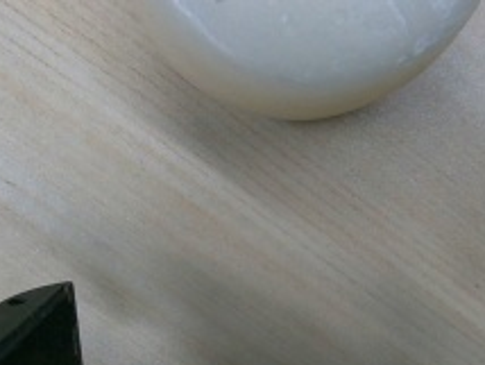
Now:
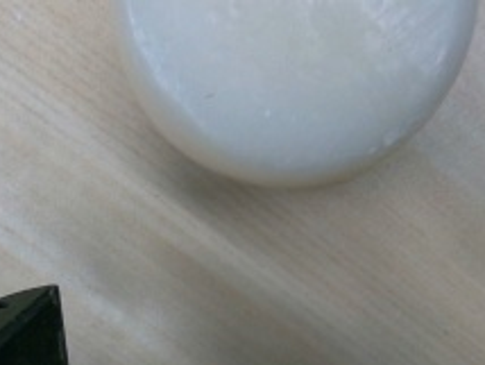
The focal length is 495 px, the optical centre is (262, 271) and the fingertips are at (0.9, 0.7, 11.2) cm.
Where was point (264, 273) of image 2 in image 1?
[283, 225]
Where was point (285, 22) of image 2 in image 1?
out of view
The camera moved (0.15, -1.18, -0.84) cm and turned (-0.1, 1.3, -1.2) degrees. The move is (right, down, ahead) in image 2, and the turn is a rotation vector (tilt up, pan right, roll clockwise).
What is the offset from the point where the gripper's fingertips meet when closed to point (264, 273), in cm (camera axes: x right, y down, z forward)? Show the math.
Same point in image 1: (283, 225)
Lens distortion: small
Corrected for the turn = (283, 225) rotated by (0.1, -1.3, 1.2) degrees = (273, 224)
Parallax in y = 224 - 273 = -49 px
Pixels from centre = 224 - 271 = -47 px
Depth = (focal length × move down - pixels from centre × move ahead) / parallax = (495 × (-1.18) - (-47) × (-0.84)) / (-49) = (-584.1 - 39.48) / (-49) = -623.58 / (-49) = 12.7 cm
Right of the camera = (x - centre x) × depth / focal length = (264 - 262) × 12.7 / 495 = 0.1 cm
Down from the camera = (y - centre y) × depth / focal length = (273 - 271) × 12.7 / 495 = 0.1 cm
From the fingertips = (right, down, depth) - fingertips = (0.1, 0.1, 12.7) - (0.9, 0.7, 11.2) = (-0.8, -0.6, 1.5) cm
Is that point where the fingertips would close? no
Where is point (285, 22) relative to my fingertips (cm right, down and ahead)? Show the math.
Same point in image 1: out of view, so can't triangulate
Estimated depth ≈ 7.7 cm
Right of the camera = (x - centre x) × depth / focal length = (285 - 262) × 7.7 / 495 = 0.4 cm
Down from the camera = (y - centre y) × depth / focal length = (22 - 271) × 7.7 / 495 = -3.9 cm
From the fingertips = (right, down, depth) - fingertips = (0.4, -3.9, 7.7) - (0.9, 0.7, 11.2) = (-0.5, -4.6, -3.5) cm
Is that point where the fingertips would close? no
